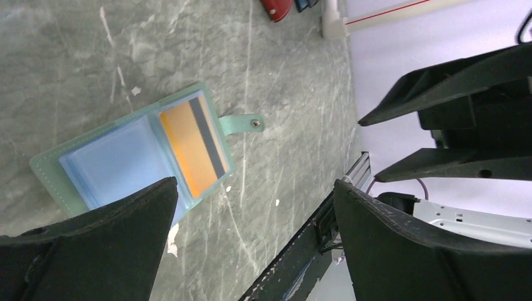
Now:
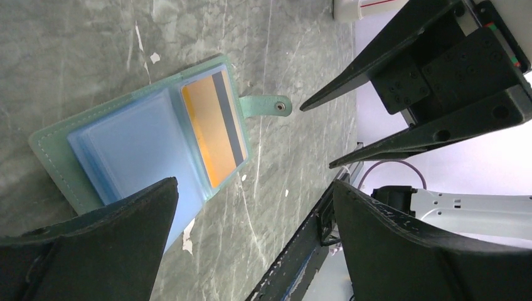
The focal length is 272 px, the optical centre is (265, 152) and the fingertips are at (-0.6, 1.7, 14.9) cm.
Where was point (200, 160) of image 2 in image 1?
[180, 174]
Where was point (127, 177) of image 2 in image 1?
[109, 190]
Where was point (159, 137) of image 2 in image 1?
[138, 156]
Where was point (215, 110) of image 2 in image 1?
[193, 130]
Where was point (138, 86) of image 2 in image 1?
[121, 115]
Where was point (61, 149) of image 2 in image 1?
[54, 168]
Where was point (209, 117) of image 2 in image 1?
[188, 137]
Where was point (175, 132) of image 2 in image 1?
[154, 151]
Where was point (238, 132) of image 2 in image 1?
[218, 148]
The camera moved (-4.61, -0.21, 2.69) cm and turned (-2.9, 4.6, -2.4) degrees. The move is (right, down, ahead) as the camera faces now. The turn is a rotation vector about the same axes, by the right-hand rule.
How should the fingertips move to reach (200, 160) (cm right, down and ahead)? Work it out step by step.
In image 1: (180, 174)
Lens distortion: small
Without the rotation = (180, 174) rotated by (2.9, -4.6, 2.4) degrees = (155, 156)
Shift in x = 155 - 200 = -45 px
Pixels from centre = 155 - 265 = -110 px
Depth = (focal length * move right - pixels from centre * move ahead) / shift = (272 * (-4.61) - (-110) * 2.69) / (-45) = (-1253.92 - (-295.9)) / (-45) = -958.02 / (-45) = 21.3 cm
Right of the camera = (x - centre x) * depth / focal length = (200 - 265) * 21.3 / 272 = -5.1 cm
Down from the camera = (y - centre y) * depth / focal length = (160 - 152) * 21.3 / 272 = 0.6 cm
Offset = (right, down, depth) - fingertips = (-5.1, 0.6, 21.3) - (-0.6, 1.7, 14.9) = (-4.5, -1.1, 6.4) cm
Is that point where the fingertips would close? no
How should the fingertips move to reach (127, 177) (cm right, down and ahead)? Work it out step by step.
In image 1: (109, 190)
Lens distortion: small
Without the rotation = (109, 190) rotated by (2.9, -4.6, 2.4) degrees = (78, 170)
Shift in x = 78 - 127 = -49 px
Pixels from centre = 78 - 265 = -187 px
Depth = (focal length * move right - pixels from centre * move ahead) / shift = (272 * (-4.61) - (-187) * 2.69) / (-49) = (-1253.92 - (-503.03)) / (-49) = -750.89 / (-49) = 15.3 cm
Right of the camera = (x - centre x) * depth / focal length = (127 - 265) * 15.3 / 272 = -7.8 cm
Down from the camera = (y - centre y) * depth / focal length = (177 - 152) * 15.3 / 272 = 1.4 cm
Offset = (right, down, depth) - fingertips = (-7.8, 1.4, 15.3) - (-0.6, 1.7, 14.9) = (-7.2, -0.3, 0.4) cm
Is that point where the fingertips would close? no
